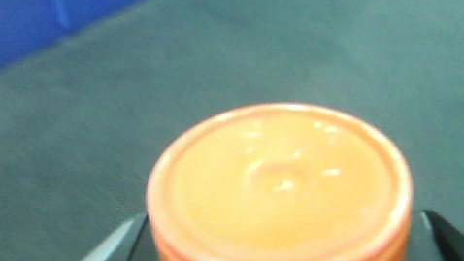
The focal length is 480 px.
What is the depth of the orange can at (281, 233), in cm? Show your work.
Actual size ≈ 3.7 cm
Opposite edges: (153, 233), (408, 233)
Size in pixels = 408 - 153 = 255 px
Distance from the camera = focal length * actual size / size in pixels = 480 * 3.7 / 255 = 7.0 cm
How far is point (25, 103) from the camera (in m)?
0.39
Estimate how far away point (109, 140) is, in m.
0.34
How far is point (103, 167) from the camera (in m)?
0.31
